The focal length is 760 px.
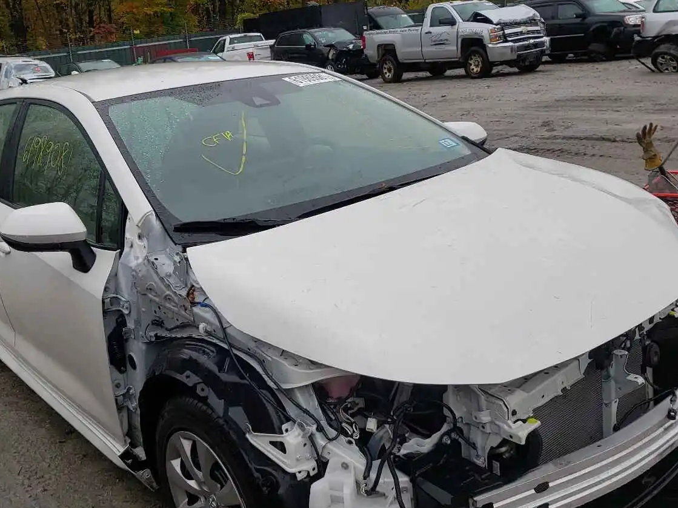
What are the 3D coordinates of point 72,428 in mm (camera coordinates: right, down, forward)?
(-1433, 937, 3998)

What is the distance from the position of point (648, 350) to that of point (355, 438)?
1.17 meters

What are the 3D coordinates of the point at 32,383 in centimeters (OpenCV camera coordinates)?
(-154, 65, 373)

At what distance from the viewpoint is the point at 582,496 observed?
2.18 meters

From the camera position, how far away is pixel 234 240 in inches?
106

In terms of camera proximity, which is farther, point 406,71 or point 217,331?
point 406,71

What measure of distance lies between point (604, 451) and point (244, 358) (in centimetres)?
112

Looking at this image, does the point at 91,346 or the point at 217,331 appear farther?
the point at 91,346

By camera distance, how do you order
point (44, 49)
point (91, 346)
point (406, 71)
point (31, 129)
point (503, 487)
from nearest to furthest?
point (503, 487) → point (91, 346) → point (31, 129) → point (406, 71) → point (44, 49)

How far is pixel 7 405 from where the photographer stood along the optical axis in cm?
429

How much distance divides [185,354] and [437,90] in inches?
616

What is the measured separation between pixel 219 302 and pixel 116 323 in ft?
2.15

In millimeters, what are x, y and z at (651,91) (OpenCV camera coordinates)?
(5405, -2818, 13551)

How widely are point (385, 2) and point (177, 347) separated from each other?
45990 millimetres

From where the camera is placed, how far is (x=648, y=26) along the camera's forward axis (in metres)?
15.5

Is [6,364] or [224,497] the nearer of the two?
[224,497]

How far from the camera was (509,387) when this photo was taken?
2199mm

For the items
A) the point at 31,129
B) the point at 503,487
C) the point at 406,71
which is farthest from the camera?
the point at 406,71

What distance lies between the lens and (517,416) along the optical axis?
215 cm

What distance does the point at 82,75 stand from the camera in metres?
4.05

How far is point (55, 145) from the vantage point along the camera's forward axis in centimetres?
340

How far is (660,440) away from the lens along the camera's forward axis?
239cm

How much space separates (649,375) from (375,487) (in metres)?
1.23
